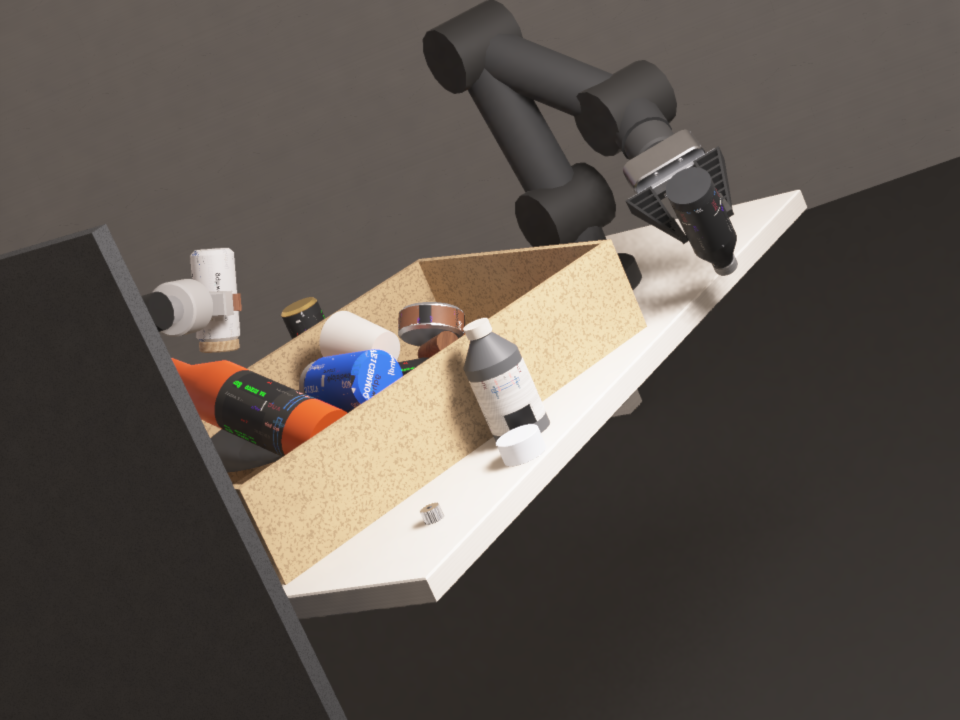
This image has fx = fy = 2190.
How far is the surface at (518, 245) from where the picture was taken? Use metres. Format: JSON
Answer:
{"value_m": 6.0}
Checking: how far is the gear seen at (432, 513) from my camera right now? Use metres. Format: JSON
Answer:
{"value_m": 2.4}
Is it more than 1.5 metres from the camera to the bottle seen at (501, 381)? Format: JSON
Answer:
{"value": true}
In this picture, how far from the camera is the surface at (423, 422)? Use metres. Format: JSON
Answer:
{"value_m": 2.5}
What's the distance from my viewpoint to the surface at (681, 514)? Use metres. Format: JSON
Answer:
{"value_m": 4.2}
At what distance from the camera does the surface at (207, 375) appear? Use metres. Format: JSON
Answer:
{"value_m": 2.5}
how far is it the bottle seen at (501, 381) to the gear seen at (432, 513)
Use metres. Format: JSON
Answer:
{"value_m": 0.2}
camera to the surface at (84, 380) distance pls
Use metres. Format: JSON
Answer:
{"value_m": 2.0}
